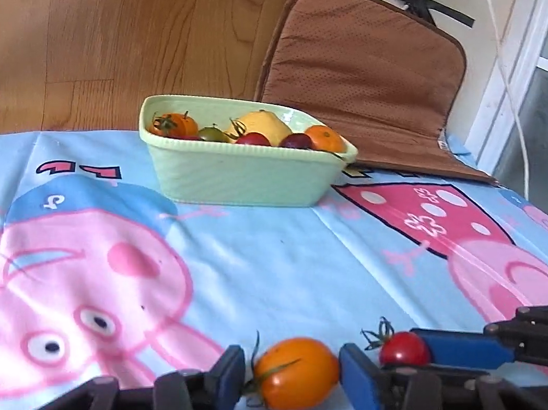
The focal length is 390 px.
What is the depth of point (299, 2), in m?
0.421
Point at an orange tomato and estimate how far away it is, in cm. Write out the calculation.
Pixel: (298, 372)
Opposite edges: (259, 393), (334, 355)
Span in pixels = sqrt((334 - 259)**2 + (393 - 355)**2) = 84 px
True span ~ 3.3 cm
Depth = focal length * true span / span in pixels = 390 * 3.3 / 84 = 15.3 cm
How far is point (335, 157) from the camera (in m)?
0.277
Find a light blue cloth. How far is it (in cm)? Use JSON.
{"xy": [321, 270], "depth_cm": 24.7}
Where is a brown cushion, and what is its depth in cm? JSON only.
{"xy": [364, 66], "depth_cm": 51.2}
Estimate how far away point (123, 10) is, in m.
0.345
